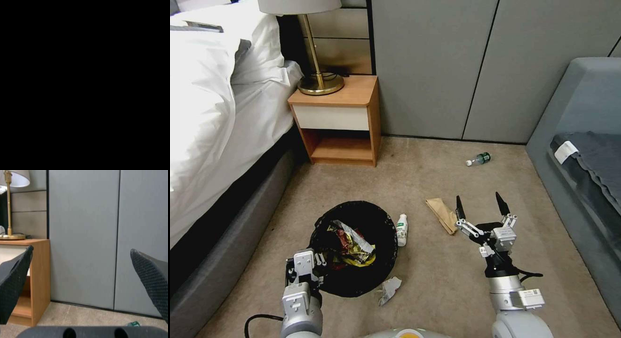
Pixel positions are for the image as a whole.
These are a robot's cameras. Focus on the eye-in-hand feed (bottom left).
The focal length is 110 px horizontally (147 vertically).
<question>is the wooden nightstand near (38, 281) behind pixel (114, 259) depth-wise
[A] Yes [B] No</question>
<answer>[B]</answer>
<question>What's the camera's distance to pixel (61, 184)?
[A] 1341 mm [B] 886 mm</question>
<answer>[B]</answer>
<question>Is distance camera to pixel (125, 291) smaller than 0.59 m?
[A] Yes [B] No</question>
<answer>[B]</answer>
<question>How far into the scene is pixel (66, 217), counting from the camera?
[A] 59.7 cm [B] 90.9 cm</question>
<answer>[B]</answer>
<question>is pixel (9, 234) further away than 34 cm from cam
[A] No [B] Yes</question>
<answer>[B]</answer>
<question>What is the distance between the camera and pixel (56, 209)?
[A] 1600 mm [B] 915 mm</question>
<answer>[B]</answer>
